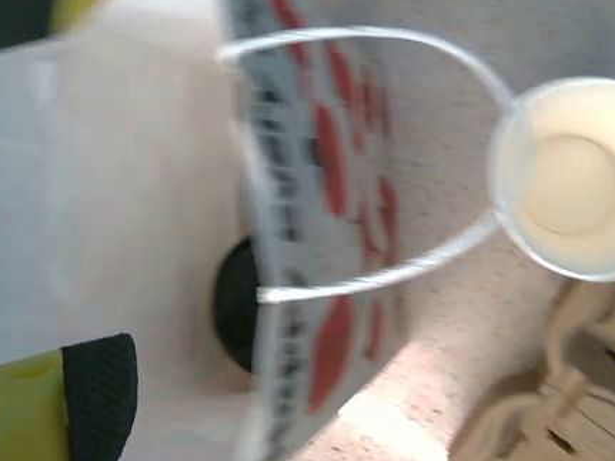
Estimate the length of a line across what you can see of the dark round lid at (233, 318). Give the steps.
Real span ≈ 6.6 cm
Opposite edges: (232, 359), (237, 245)
Span in pixels = sqrt((237 - 232)^2 + (359 - 245)^2) = 114 px
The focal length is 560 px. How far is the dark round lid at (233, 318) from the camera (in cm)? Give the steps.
Distance = focal length * real span / span in pixels = 560 * 6.6 / 114 = 32.4 cm
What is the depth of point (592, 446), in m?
0.31
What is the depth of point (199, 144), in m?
0.38
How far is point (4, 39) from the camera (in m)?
0.18
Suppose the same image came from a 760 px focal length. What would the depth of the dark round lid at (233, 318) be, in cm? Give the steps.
Distance = focal length * real span / span in pixels = 760 * 6.6 / 114 = 44.0 cm
